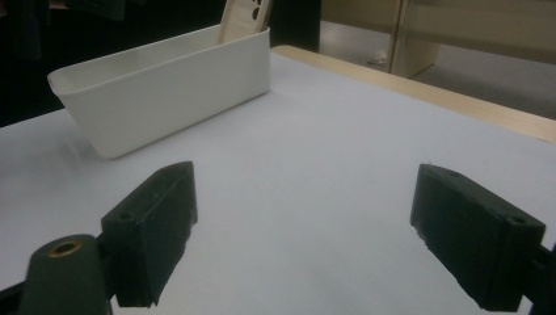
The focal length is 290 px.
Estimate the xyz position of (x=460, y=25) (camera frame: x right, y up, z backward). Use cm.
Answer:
(92.8, 66.7, -143.3)

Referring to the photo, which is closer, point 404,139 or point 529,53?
point 404,139

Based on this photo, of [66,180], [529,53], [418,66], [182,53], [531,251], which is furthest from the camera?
[418,66]

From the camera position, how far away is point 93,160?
0.352 metres

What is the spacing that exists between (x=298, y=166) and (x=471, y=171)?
6.98 inches

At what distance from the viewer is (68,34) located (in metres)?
0.715

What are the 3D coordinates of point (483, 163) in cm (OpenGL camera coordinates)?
(21.5, -0.6, -29.6)

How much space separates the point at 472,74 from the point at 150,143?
2294 millimetres

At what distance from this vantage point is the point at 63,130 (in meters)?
0.412

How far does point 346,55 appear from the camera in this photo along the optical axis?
237.7 centimetres

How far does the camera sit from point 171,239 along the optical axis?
0.078 meters

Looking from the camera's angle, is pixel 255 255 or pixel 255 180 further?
pixel 255 180

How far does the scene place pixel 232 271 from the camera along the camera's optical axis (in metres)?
0.225

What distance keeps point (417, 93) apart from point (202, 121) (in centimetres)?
34.5

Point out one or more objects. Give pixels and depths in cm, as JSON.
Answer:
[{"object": "bin", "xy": [164, 88], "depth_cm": 34.4}]

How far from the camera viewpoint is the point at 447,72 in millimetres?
2040

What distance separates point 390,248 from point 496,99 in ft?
6.420

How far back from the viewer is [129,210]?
2.63 inches
